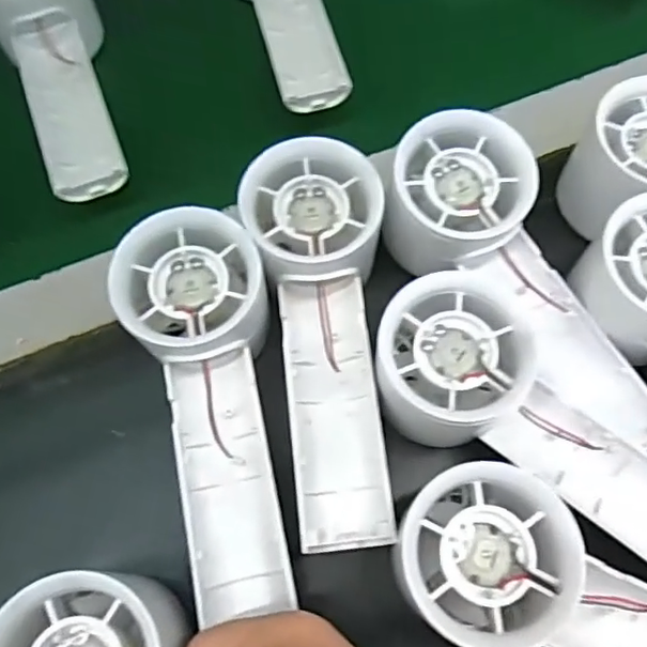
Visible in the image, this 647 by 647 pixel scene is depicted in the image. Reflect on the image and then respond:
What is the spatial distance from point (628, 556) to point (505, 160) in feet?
0.516

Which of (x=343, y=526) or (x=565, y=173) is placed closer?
(x=343, y=526)

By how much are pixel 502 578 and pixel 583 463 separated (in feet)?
0.190

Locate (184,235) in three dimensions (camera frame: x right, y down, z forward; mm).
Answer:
(-55, -35, 253)

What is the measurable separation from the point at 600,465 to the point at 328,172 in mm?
158

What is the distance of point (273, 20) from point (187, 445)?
0.736ft

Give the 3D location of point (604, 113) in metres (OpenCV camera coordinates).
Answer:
(0.119, -0.089, 0.267)

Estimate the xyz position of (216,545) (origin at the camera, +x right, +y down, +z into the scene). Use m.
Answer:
(-0.038, 0.080, 0.231)

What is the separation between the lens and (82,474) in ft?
0.954

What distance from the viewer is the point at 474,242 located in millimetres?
256

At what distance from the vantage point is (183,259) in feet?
0.826

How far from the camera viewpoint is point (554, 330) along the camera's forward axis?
27.1cm

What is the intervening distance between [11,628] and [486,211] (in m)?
0.221

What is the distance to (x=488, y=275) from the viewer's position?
27.1 cm

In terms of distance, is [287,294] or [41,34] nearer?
[287,294]

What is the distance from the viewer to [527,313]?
272mm

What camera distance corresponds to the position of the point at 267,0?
0.334 m

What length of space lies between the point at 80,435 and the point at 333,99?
20.2cm

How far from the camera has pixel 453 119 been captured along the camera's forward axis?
0.259 m

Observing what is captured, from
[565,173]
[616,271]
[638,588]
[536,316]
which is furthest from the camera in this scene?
[565,173]

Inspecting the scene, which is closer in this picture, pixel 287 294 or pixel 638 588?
pixel 638 588

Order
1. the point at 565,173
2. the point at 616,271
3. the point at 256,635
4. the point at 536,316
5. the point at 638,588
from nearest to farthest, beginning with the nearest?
the point at 256,635 < the point at 638,588 < the point at 616,271 < the point at 536,316 < the point at 565,173

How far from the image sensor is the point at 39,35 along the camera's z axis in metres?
0.329
